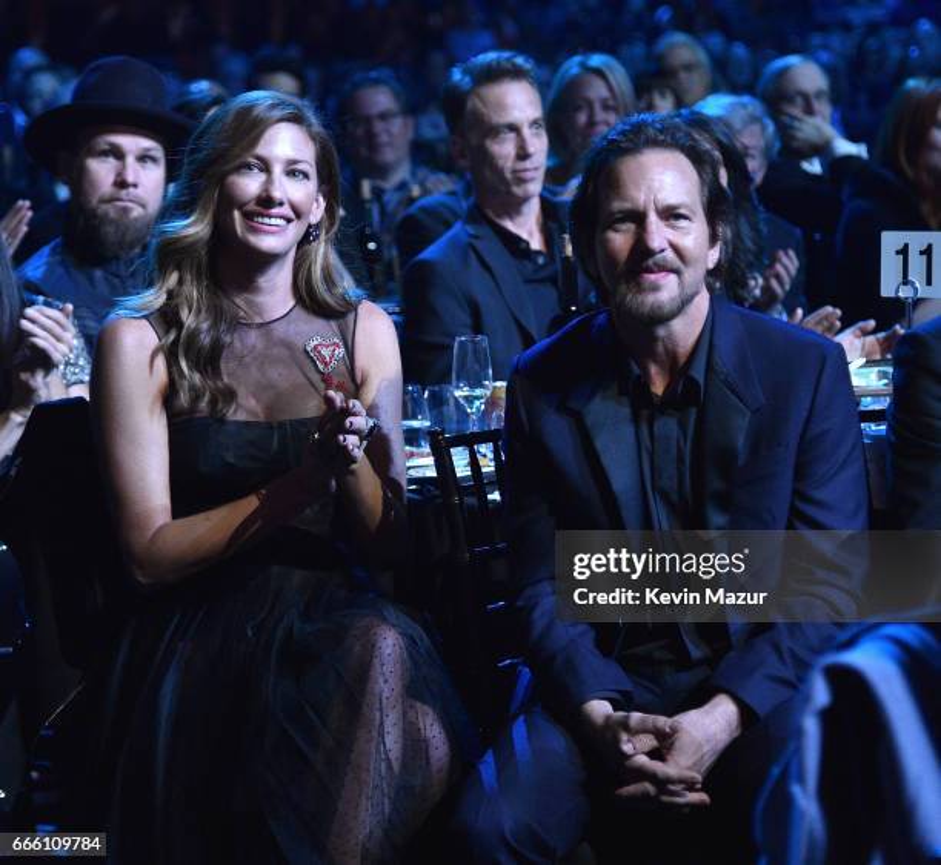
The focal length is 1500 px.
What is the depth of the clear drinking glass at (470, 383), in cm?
412.5
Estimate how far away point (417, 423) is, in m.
4.215
